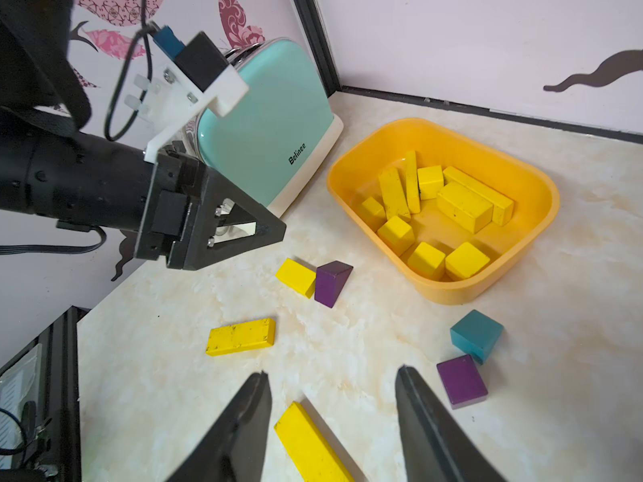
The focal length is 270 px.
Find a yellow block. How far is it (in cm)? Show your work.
Pixel: (316, 460)
Edge pixels: (294, 462), (325, 440)
Size in pixels = √((325 - 294)² + (462 - 440)²) = 38 px
Physical size ≈ 3.4 cm
Distance = focal length × physical size / size in pixels = 270 × 3.4 / 38 = 24.2 cm
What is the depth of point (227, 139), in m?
0.35
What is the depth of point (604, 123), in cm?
36.3
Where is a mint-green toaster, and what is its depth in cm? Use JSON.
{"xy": [268, 144], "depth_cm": 40.3}
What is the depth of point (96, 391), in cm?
38.9
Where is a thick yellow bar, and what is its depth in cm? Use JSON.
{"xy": [250, 335], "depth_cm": 33.4}
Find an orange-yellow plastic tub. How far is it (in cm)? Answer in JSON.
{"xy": [443, 148], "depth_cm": 35.8}
